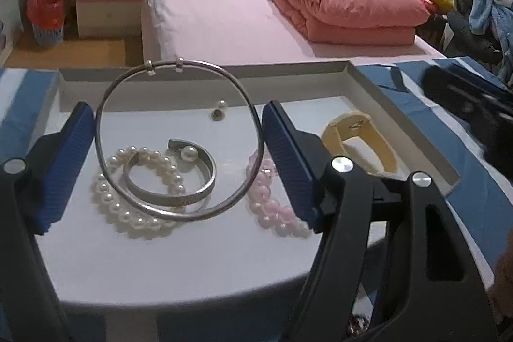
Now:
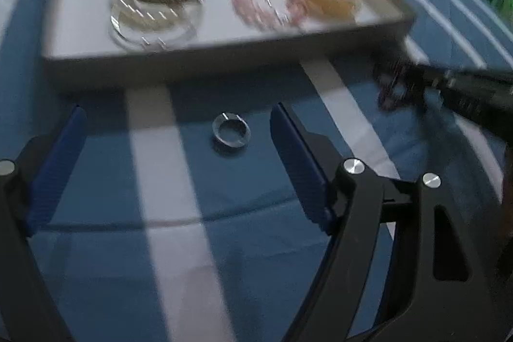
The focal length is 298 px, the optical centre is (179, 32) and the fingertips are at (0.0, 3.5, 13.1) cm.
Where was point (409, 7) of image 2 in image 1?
[453, 169]
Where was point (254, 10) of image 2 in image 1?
[272, 208]
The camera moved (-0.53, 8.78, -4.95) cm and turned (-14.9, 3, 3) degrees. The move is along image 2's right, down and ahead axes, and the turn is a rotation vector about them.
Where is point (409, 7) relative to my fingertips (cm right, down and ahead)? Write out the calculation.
In image 1: (453, 169)
Lens distortion: too large to triangulate
Depth by eye ≈ 23.6 cm
Right of the camera ≈ 23.5 cm
Down from the camera ≈ -2.6 cm
Offset = (right, down, depth) − fingertips = (23.5, -2.6, 23.6) − (0.0, 3.5, 13.1) = (23.5, -6.1, 10.5) cm
Would the fingertips close on that exact spot? no
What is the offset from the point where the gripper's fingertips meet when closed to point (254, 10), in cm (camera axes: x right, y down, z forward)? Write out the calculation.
In image 1: (272, 208)
Lens distortion: too large to triangulate
Depth by eye ≈ 25.0 cm
Right of the camera = (x − centre x) × depth / focal length = (254 − 179) × 25.0 / 298 = 6.3 cm
Down from the camera = (y − centre y) × depth / focal length = (10 − 32) × 25.0 / 298 = -1.8 cm
Offset = (right, down, depth) − fingertips = (6.3, -1.8, 25.0) − (0.0, 3.5, 13.1) = (6.3, -5.3, 11.9) cm
Would the fingertips close on that exact spot? no
